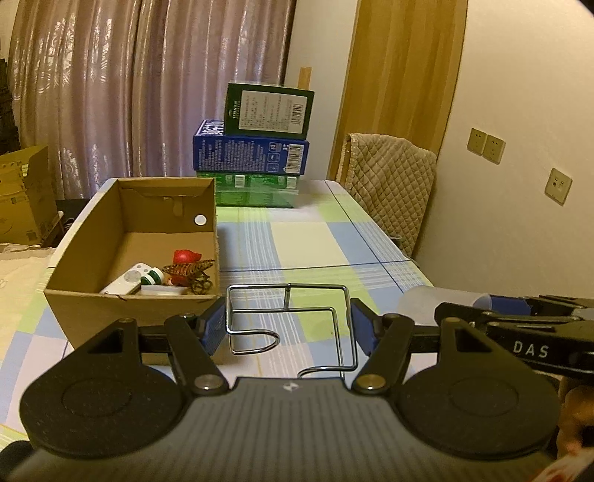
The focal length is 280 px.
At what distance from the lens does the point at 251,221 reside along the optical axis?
2.194 feet

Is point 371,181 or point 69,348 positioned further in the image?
point 371,181

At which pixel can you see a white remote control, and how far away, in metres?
(126, 280), 0.406 metres

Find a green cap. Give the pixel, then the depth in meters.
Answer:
(153, 277), 0.414 meters

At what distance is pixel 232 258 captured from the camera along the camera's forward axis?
535mm

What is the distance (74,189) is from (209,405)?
2.037 metres

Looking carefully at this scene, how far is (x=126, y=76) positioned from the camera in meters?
1.173

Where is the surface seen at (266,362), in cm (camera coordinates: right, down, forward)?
(-3.4, 17.3, 34.9)

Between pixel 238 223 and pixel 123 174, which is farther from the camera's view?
pixel 123 174

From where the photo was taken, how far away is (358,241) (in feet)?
2.150

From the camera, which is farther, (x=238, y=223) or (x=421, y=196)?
(x=421, y=196)

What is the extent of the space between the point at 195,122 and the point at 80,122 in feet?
2.526

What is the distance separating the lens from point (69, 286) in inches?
10.80

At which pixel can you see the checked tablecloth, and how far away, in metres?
(308,245), 0.613 metres

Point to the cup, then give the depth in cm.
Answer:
(427, 302), 20.1 cm

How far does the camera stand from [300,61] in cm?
117.4

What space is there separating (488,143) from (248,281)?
0.952 meters

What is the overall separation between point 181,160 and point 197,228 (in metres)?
1.180

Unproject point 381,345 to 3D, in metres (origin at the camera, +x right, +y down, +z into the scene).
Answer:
(0.028, 0.034, 0.078)

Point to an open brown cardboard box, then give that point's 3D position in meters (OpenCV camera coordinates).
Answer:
(93, 308), at (-0.211, 0.078, 0.233)

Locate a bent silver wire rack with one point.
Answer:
(287, 309)

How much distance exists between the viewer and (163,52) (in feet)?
3.815

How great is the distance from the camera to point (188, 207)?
550 mm
